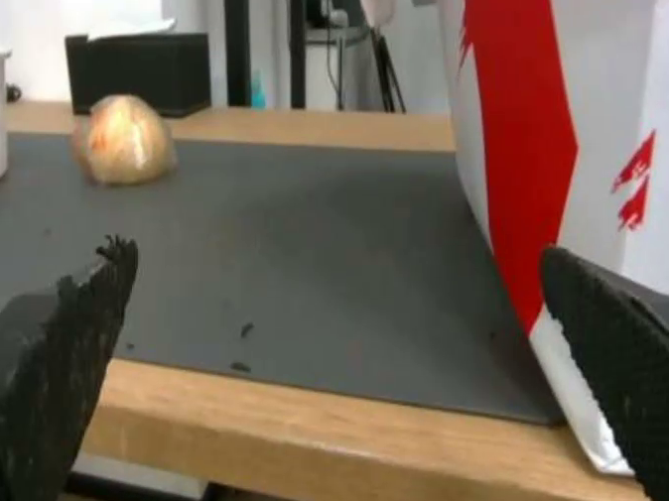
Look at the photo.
[request] Not the length, the width: how wide is the knotted bag at pixel (123, 139), in inches? Roughly is fine.
[reply] Probably around 4 inches.
[request] Which one's nearer, the mat or the knotted bag at pixel (123, 139)?
[reply] The mat is nearer.
[request] Can you tell how far the takeout bag at pixel (616, 98) is from the camera, in inches? Roughly is fine.
[reply] The camera is 6 inches from the takeout bag at pixel (616, 98).
